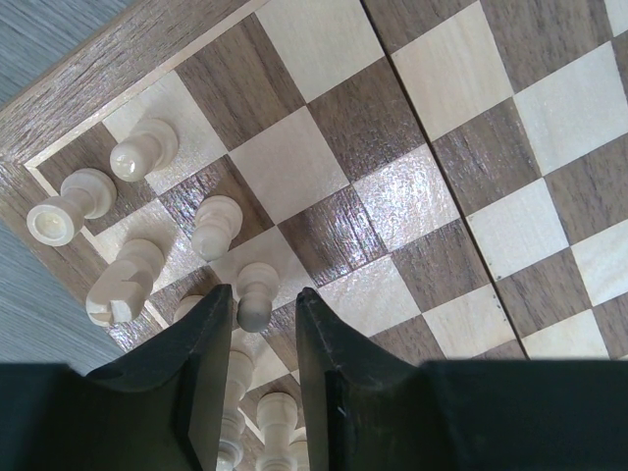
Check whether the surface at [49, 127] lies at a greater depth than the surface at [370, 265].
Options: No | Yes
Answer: No
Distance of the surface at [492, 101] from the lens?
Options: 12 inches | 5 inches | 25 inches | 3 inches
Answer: 5 inches
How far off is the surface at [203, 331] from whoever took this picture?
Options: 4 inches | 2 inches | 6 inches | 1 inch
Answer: 4 inches
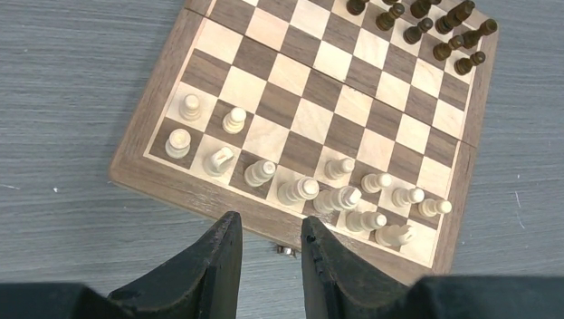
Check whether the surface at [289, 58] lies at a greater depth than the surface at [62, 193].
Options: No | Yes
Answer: Yes
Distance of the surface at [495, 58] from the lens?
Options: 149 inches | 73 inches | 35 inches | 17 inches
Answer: 17 inches
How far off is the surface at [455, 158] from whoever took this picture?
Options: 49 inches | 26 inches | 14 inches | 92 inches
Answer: 14 inches
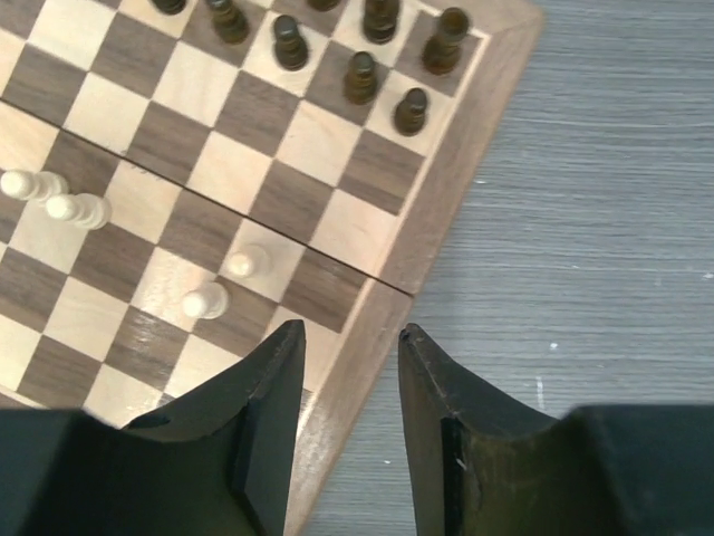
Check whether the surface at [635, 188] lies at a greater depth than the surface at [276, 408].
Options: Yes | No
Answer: Yes
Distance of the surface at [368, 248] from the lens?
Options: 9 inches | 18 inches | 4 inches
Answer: 9 inches
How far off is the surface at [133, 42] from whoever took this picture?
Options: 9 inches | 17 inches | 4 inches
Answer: 9 inches
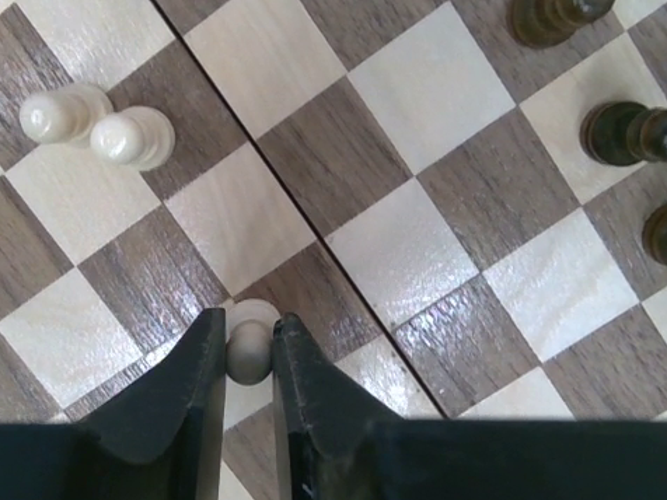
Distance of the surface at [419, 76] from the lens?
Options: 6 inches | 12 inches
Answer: 6 inches
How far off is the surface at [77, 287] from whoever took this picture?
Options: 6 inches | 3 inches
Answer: 6 inches
